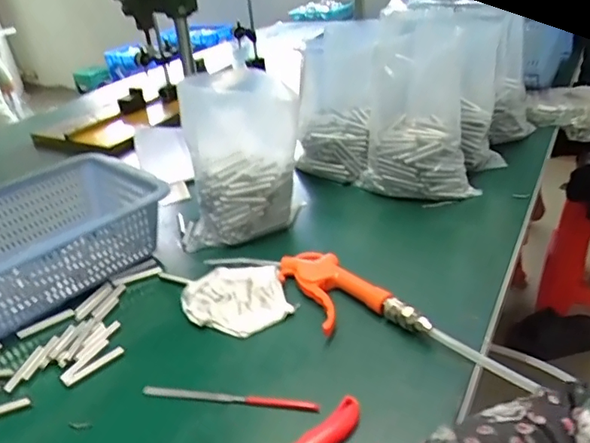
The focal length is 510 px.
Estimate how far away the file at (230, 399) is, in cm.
43.7
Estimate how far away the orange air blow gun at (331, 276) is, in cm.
52.8
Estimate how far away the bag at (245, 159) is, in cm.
63.9
